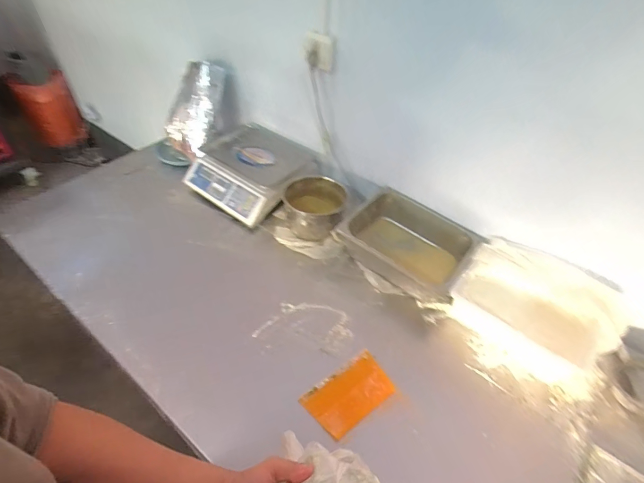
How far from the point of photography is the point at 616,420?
29.75 inches

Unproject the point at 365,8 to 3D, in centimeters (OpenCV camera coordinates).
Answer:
(11.3, -60.8, 93.2)

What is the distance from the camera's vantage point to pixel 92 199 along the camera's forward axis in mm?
1250

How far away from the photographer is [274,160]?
1.10 m

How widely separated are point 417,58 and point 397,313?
30.59 inches

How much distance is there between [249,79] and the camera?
1.18 metres

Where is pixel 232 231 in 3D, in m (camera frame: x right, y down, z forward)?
(-0.280, -0.032, 1.118)

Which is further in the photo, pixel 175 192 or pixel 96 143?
pixel 96 143

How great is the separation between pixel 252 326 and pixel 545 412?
715 millimetres

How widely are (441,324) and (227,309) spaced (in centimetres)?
55.8

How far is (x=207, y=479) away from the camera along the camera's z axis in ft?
1.40

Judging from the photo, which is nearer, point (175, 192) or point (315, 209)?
point (315, 209)

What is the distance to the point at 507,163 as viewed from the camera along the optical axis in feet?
3.22

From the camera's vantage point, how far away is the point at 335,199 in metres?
1.09

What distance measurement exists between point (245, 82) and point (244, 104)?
0.09 m

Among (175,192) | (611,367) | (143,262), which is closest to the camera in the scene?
(611,367)

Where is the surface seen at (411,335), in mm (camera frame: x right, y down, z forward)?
(231, 243, 924)

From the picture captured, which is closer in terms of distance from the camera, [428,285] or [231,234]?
[428,285]

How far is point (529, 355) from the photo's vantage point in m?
0.84

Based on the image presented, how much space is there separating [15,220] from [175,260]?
52.0cm

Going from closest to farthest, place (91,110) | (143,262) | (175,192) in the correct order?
(143,262)
(175,192)
(91,110)

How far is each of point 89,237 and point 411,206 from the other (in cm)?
99.2

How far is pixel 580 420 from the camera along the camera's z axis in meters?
0.78
